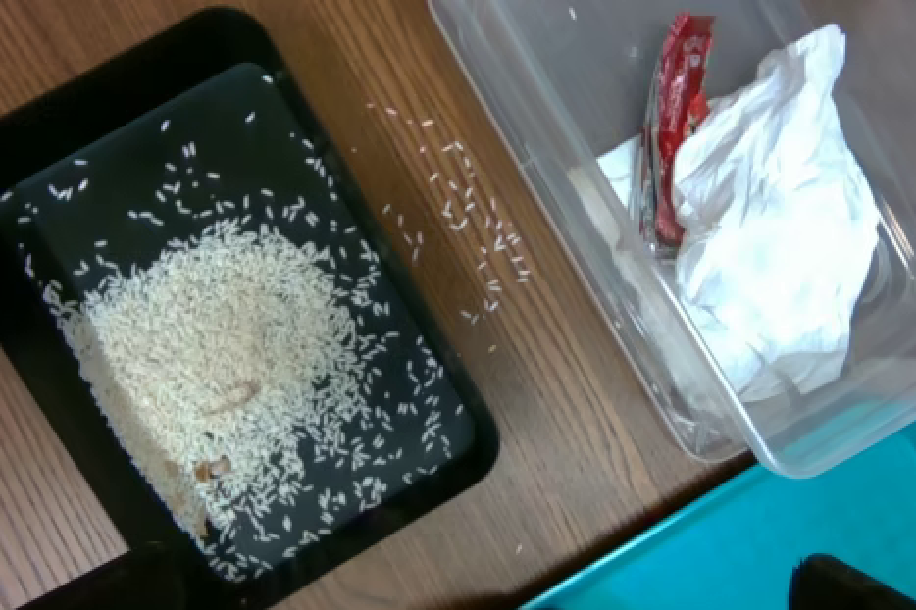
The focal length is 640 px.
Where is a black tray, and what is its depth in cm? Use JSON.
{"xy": [201, 71], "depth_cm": 33.8}
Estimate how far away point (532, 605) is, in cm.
35.8
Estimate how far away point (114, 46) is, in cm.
34.0
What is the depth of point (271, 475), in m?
0.350
